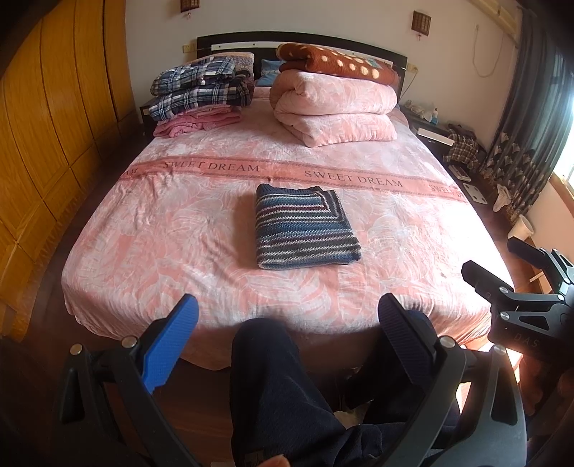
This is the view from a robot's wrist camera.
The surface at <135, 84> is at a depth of one hundred fifty-one centimetres.
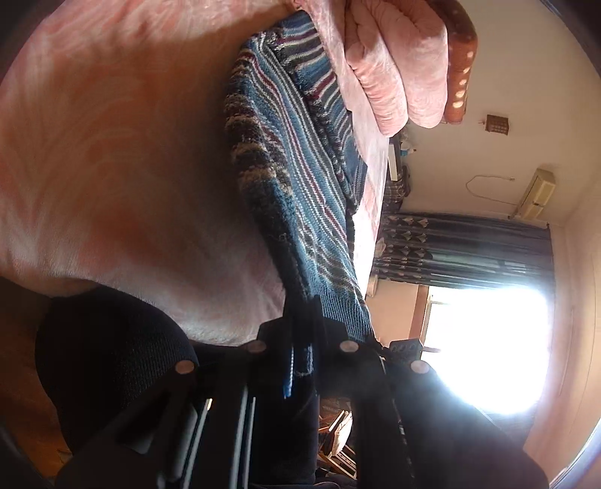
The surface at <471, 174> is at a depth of two hundred seven centimetres.
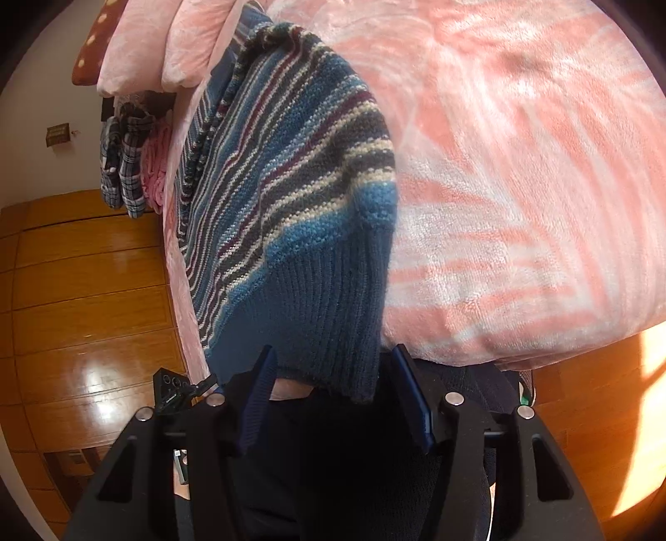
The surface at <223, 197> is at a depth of twenty-seven centimetres.
